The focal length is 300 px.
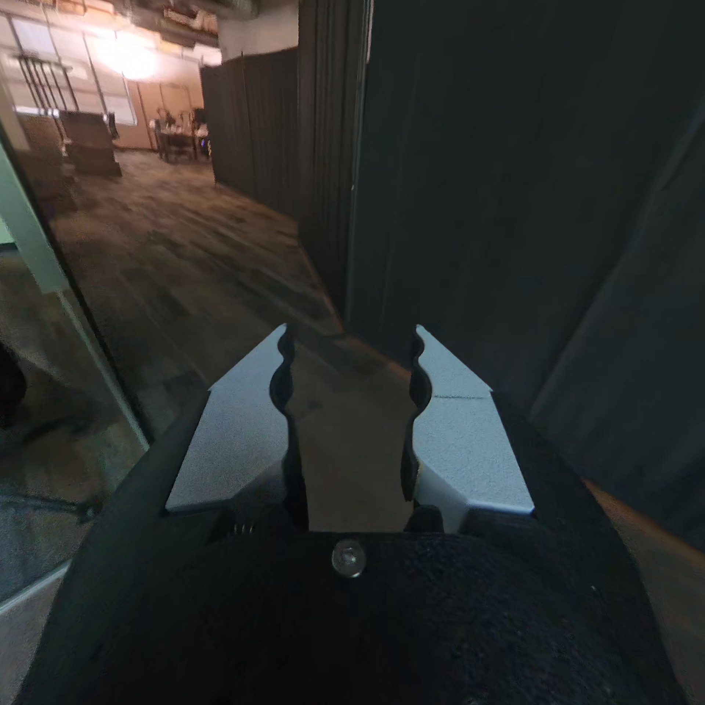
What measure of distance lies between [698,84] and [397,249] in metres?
0.890

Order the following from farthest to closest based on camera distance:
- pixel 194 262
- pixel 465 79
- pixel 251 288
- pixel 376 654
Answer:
pixel 194 262 > pixel 251 288 > pixel 465 79 > pixel 376 654

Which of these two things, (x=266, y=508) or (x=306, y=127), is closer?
(x=266, y=508)

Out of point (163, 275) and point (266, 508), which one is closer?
point (266, 508)

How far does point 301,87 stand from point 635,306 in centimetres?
276.4

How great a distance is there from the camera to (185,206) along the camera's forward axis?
4.253 m

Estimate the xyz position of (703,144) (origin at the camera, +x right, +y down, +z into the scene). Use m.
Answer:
(0.797, -0.473, 0.671)

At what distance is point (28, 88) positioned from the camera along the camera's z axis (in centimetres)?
431.0

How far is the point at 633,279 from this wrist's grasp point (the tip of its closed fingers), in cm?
105.4

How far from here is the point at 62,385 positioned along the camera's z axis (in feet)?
4.274

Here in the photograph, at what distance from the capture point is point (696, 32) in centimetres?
62.9

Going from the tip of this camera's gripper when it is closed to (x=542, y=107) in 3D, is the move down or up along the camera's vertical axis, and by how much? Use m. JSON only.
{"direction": "up", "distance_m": 0.678}

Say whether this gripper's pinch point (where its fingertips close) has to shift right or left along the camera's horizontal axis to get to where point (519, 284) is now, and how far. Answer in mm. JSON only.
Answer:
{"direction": "right", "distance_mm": 586}

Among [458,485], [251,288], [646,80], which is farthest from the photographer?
[251,288]

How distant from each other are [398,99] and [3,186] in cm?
214.6

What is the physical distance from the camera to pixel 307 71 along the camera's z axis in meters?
2.128

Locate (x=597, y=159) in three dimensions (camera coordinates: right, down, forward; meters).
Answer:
(0.661, -0.519, 0.797)

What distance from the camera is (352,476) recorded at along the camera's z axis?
3.538 feet

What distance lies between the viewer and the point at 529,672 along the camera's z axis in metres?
0.039

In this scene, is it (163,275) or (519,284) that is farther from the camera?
(163,275)

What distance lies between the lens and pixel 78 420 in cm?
116.3

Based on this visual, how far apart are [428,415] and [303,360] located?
1562mm

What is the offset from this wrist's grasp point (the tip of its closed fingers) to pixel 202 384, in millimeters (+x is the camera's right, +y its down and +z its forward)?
(-709, 163, 1242)

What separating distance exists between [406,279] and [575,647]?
1.389 meters

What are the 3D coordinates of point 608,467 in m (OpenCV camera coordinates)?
(0.896, 0.401, 1.034)

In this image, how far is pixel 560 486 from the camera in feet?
0.214

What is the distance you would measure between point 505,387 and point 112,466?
149.1 cm
